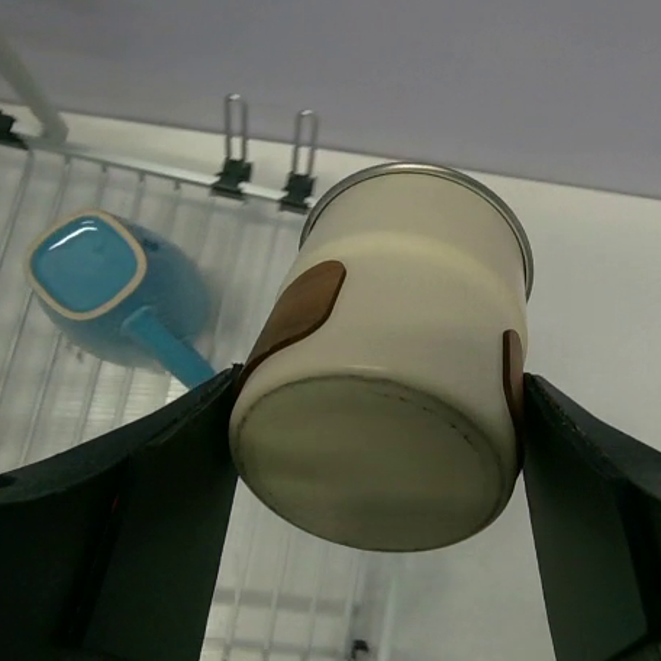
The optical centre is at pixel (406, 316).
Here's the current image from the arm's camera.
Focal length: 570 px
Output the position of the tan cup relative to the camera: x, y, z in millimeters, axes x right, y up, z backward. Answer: (-6, -17, -109)
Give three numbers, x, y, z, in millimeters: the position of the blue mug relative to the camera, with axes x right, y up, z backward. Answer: (-134, 12, -268)
